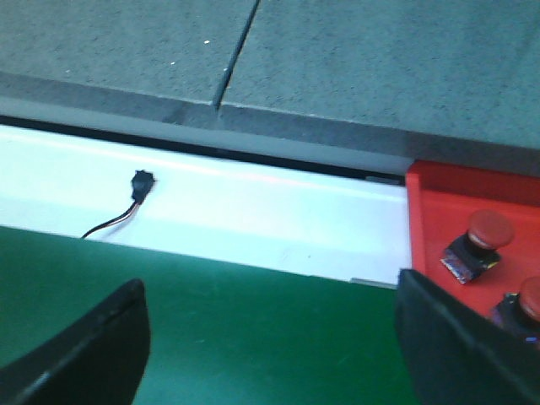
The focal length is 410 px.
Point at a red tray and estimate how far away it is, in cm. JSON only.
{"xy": [447, 193], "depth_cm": 48.0}
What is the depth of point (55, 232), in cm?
43.6
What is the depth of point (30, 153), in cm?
50.4
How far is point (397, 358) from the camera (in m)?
0.30
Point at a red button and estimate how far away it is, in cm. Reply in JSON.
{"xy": [490, 228], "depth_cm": 36.7}
